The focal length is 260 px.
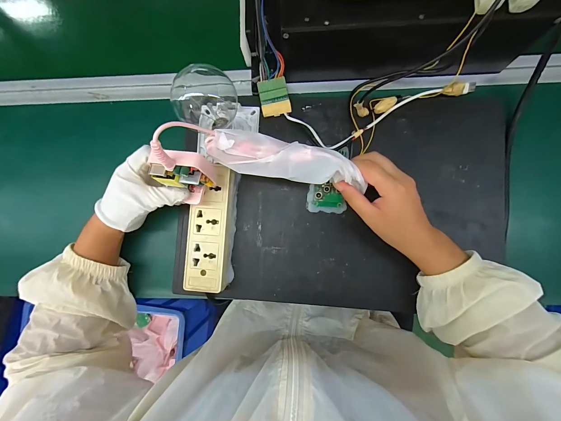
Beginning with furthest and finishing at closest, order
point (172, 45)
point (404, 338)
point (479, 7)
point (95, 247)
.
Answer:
point (172, 45)
point (404, 338)
point (95, 247)
point (479, 7)

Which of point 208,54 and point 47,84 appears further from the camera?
point 208,54

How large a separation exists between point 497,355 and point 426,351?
7.2 centimetres

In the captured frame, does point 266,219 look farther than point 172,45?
No

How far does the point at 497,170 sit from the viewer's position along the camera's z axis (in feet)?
1.126

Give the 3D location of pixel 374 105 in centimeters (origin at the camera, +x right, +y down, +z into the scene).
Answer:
(12.9, -14.4, 35.5)

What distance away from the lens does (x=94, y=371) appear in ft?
0.962

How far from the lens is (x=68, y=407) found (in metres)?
0.245

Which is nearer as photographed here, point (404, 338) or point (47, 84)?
point (404, 338)

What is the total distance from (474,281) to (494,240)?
3.98 inches

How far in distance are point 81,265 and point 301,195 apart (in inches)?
11.62

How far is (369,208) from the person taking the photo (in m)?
0.297

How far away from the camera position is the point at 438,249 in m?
0.287

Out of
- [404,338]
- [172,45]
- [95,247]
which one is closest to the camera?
[95,247]

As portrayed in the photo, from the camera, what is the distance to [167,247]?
37.7 centimetres

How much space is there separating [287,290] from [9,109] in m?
0.500

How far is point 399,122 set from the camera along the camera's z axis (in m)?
0.360

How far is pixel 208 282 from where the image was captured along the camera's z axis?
33.6cm

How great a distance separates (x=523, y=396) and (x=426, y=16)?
0.381 m

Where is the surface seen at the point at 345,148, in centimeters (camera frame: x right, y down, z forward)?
(9.0, -8.6, 35.8)

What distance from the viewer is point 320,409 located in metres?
0.228

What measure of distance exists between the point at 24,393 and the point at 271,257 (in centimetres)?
29.6

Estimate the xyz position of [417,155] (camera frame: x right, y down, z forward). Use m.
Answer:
(0.193, -0.078, 0.364)
